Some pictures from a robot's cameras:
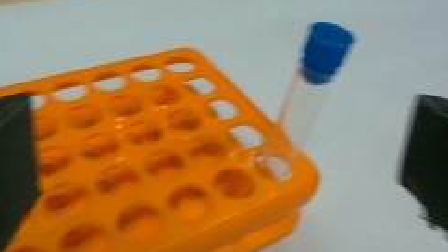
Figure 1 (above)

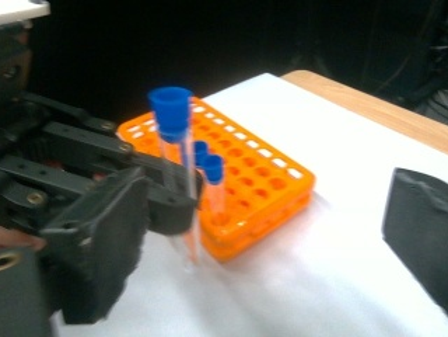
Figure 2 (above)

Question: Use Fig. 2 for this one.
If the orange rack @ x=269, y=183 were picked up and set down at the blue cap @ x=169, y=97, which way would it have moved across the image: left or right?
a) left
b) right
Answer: a

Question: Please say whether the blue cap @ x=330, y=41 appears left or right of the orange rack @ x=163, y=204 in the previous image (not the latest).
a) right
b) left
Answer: a

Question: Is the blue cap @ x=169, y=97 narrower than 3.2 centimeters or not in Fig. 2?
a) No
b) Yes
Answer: b

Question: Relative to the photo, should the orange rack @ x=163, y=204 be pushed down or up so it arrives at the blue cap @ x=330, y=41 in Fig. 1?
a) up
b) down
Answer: a

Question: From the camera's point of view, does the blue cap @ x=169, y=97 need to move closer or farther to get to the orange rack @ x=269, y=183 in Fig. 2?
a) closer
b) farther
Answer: b

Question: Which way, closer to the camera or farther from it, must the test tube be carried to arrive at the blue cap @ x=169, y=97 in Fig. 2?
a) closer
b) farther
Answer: a

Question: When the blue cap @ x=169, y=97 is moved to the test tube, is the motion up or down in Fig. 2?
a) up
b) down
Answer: b

